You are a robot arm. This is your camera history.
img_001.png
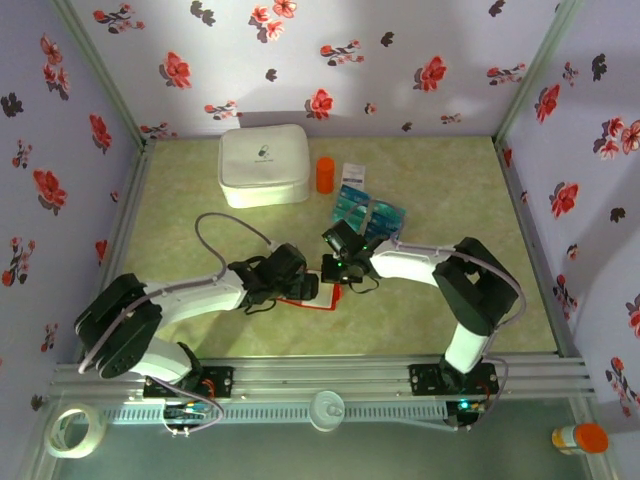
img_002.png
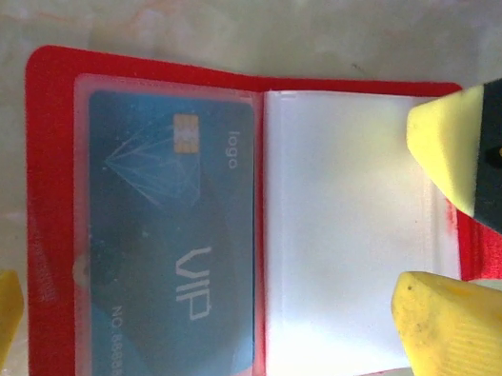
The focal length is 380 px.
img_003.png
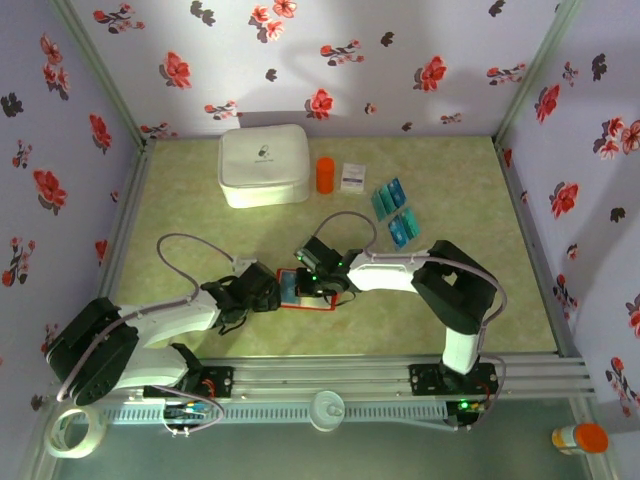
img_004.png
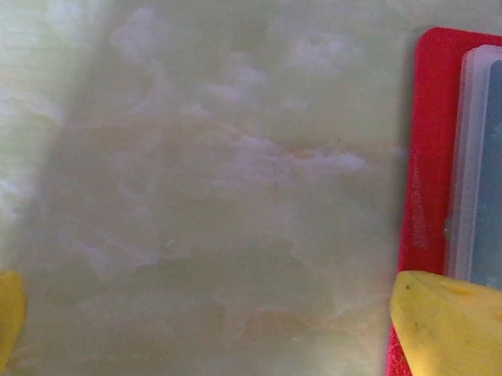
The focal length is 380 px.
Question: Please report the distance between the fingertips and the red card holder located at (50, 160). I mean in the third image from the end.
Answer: Estimated at 4.8 centimetres.

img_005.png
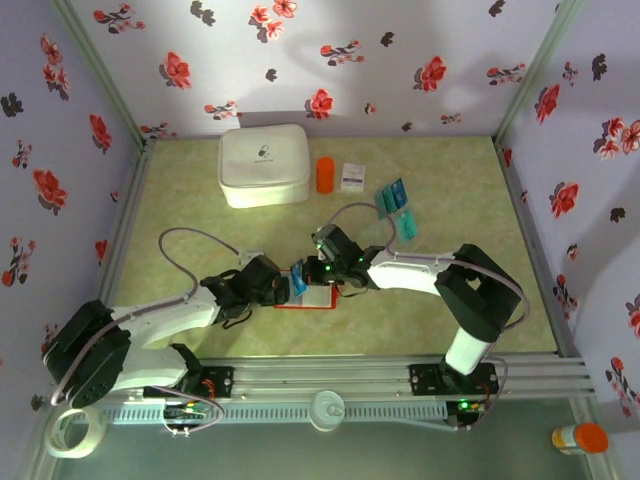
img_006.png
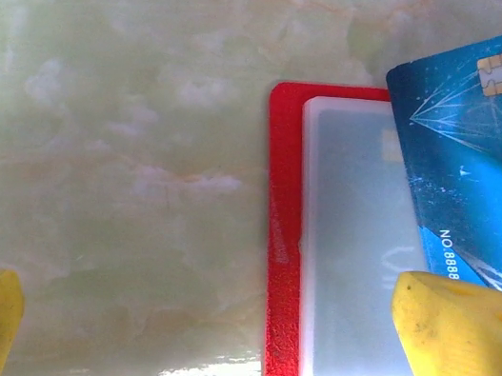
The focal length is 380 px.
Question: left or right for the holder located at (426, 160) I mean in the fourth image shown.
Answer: Right, that's it.

